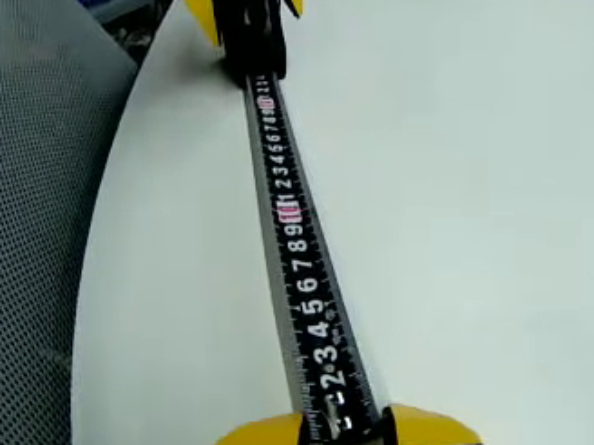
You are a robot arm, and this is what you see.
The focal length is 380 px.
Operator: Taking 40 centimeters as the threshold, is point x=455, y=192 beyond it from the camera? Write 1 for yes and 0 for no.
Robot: 0
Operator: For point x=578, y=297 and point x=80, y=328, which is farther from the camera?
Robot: Point x=80, y=328
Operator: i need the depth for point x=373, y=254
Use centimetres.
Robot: Approx. 16.7 centimeters
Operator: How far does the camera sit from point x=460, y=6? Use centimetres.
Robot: Approx. 34.8 centimeters
